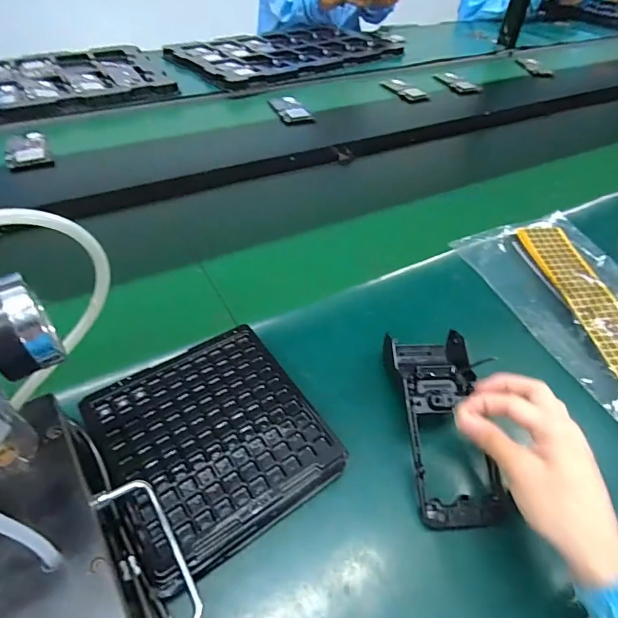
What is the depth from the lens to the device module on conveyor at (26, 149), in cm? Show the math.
Edges: (4, 160), (50, 153)
Physical span across the line of sight: about 7.8 cm
Span in pixels = sqrt((50 - 4)^2 + (160 - 153)^2) = 47 px
Focal length: about 440 px
Depth = focal length * physical span / span in pixels = 440 * 7.8 / 47 = 73.0 cm
